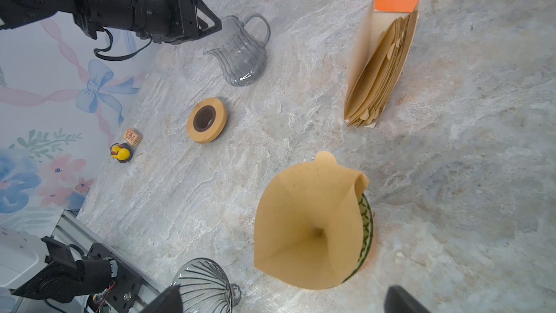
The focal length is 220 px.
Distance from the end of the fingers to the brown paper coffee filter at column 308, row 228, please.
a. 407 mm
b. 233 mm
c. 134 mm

c. 134 mm

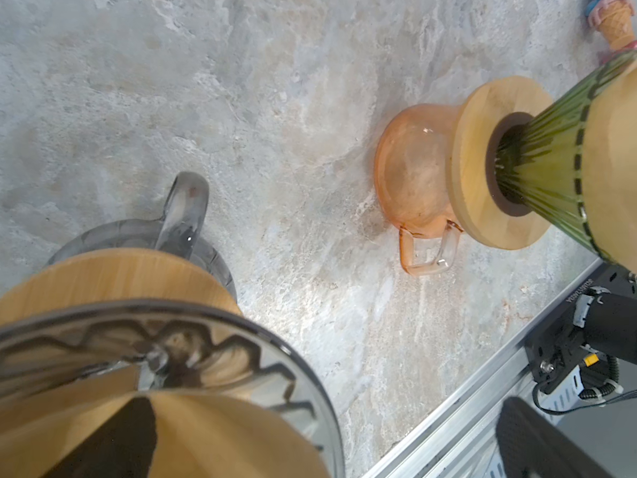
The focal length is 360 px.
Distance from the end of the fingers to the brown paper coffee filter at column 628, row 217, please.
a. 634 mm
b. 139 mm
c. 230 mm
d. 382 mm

b. 139 mm

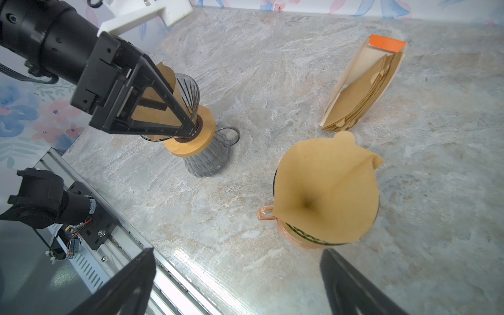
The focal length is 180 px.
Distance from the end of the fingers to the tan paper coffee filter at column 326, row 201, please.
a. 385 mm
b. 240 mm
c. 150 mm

c. 150 mm

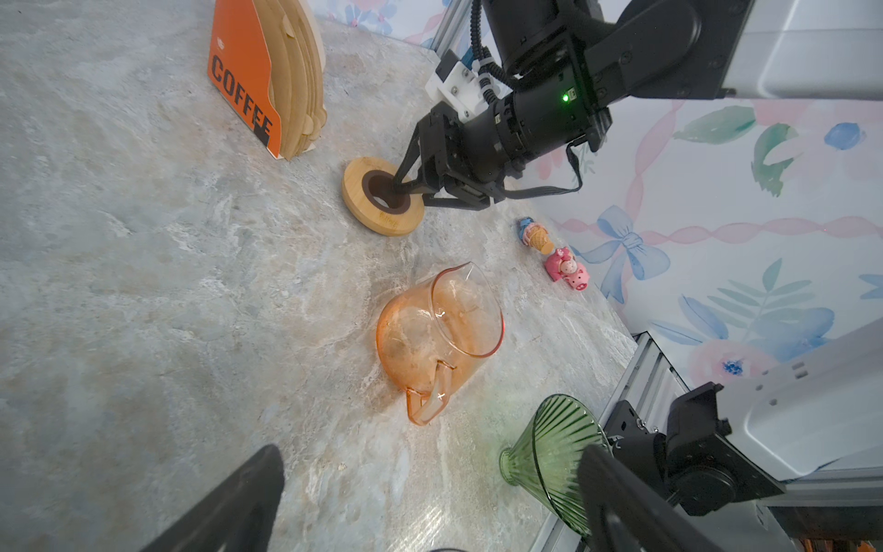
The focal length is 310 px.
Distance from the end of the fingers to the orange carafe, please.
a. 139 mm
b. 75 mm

a. 139 mm

